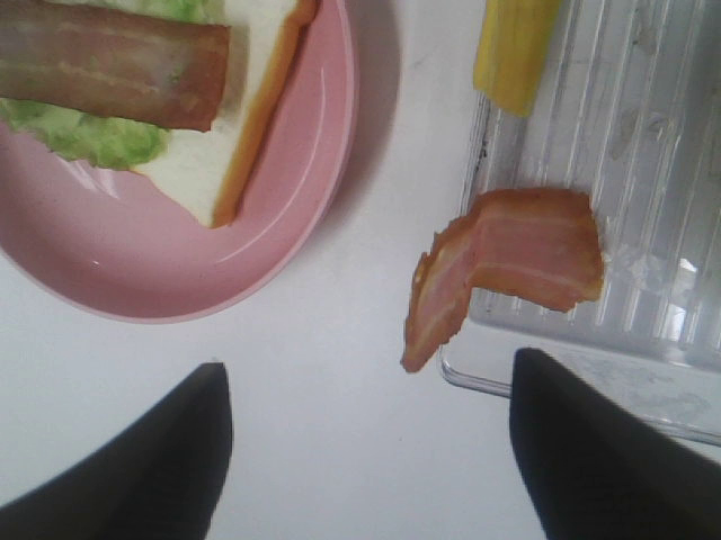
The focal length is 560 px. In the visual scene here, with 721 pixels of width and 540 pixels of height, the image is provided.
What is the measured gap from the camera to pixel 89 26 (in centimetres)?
23.3

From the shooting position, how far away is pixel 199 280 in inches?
10.32

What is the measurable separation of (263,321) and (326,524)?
107mm

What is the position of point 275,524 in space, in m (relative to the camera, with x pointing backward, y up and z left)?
(-0.290, -0.141, 0.044)

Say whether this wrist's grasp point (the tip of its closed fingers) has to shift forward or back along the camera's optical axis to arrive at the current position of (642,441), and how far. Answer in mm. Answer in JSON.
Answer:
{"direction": "back", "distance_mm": 38}

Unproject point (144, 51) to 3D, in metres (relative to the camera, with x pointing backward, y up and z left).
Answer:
(-0.228, 0.080, 0.087)

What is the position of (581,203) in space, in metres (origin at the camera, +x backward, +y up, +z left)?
(-0.218, 0.018, -0.085)

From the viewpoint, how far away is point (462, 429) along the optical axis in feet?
0.833

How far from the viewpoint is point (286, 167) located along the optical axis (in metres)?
0.248

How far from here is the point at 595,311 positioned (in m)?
0.230

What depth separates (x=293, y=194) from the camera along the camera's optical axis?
0.814 feet

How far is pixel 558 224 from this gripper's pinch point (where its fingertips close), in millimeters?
130

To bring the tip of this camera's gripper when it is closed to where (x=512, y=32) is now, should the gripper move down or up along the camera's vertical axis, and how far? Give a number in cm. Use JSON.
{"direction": "up", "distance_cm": 10.1}

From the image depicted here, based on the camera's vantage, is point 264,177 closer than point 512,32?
No

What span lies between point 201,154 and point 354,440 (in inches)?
5.87

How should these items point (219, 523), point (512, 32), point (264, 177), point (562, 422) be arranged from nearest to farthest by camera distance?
point (562, 422), point (512, 32), point (264, 177), point (219, 523)

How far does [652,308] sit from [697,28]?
105 millimetres

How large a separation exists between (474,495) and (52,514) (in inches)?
8.86

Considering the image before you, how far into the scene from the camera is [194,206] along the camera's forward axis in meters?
0.242

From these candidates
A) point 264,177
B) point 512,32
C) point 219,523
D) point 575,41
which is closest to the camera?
point 512,32

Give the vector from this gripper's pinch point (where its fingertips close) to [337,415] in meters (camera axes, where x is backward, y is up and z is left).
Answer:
(-0.149, -0.048, 0.012)

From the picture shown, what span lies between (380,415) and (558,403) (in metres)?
0.178

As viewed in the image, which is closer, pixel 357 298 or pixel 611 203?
pixel 611 203

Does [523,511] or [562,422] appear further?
[523,511]

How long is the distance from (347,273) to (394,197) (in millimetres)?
41

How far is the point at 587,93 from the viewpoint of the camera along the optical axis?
21.8cm

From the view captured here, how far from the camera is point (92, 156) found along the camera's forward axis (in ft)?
0.814
